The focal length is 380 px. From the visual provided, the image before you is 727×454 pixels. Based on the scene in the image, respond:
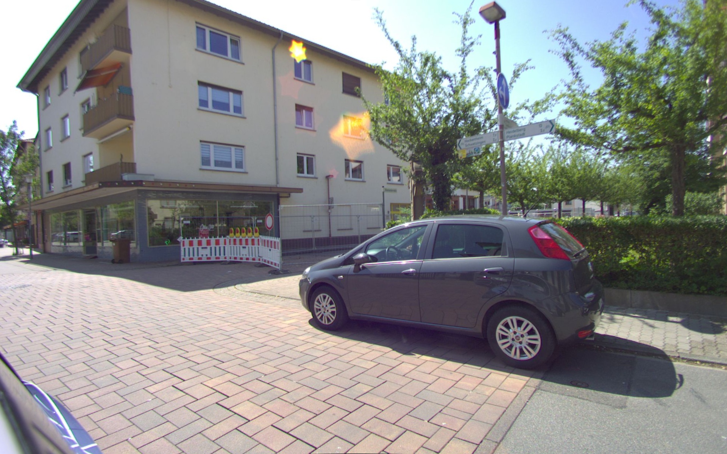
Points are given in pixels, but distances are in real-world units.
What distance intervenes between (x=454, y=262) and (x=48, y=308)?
7428 mm

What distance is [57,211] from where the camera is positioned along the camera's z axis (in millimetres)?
24591

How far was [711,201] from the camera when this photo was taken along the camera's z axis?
26309mm

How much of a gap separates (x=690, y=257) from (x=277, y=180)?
18623 mm

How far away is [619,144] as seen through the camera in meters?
6.64

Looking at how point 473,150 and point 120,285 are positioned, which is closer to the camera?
point 473,150

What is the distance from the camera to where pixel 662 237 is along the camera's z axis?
17.2 ft

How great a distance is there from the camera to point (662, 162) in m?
31.8

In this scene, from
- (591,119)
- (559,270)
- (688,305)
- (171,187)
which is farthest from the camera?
(171,187)

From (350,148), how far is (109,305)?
64.7ft

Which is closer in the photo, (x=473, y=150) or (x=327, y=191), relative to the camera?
(x=473, y=150)

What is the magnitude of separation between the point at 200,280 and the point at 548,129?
30.5 ft

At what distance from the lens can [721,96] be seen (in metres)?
5.10

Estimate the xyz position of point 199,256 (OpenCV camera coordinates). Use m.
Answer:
(-7.61, 1.45, 18.16)

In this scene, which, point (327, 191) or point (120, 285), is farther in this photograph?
point (327, 191)

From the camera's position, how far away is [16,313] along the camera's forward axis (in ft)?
21.7

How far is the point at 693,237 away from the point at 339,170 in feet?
67.0

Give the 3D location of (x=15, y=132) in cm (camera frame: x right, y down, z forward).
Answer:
(-2446, -644, 2697)

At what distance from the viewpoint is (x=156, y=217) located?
2416cm

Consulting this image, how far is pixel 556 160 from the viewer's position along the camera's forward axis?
65.6ft

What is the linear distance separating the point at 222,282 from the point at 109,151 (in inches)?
560

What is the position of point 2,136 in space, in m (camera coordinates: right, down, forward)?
(-24.48, -5.99, 25.99)

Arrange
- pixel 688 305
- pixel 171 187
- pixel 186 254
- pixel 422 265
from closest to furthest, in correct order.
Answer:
pixel 422 265 < pixel 688 305 < pixel 171 187 < pixel 186 254
